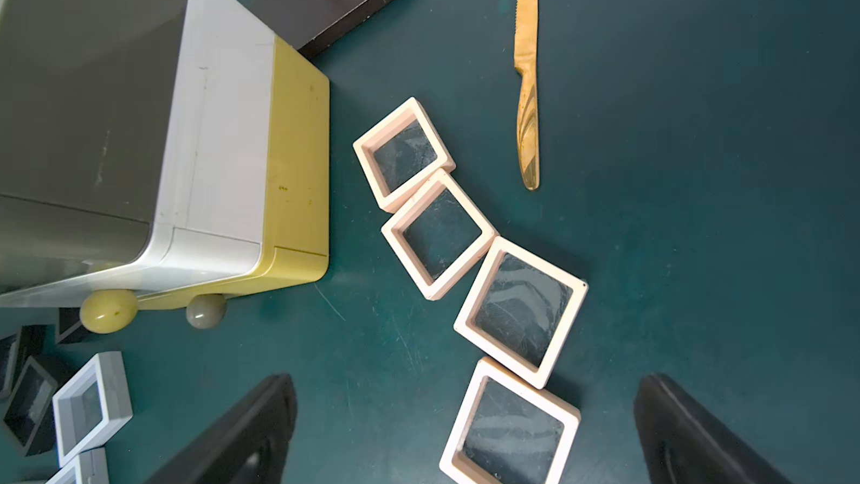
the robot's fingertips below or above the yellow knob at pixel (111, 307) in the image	below
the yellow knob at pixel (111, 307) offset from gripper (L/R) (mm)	234 to the left
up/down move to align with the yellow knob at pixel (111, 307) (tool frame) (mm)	83 down
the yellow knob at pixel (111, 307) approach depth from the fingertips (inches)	4.8
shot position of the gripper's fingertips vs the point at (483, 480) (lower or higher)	higher
